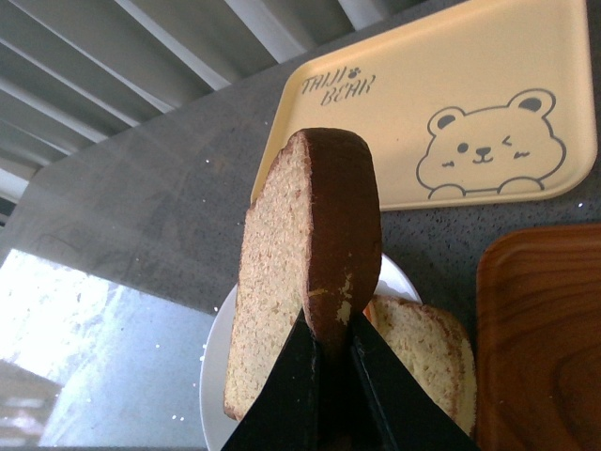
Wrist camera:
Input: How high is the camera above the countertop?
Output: 26.5 centimeters
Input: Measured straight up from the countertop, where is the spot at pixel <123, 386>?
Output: 0.0 centimeters
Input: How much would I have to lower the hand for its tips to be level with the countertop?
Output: 17.9 centimeters
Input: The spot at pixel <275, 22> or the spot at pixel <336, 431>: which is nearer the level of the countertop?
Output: the spot at pixel <275, 22>
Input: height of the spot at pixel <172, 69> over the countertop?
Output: 5.5 centimeters
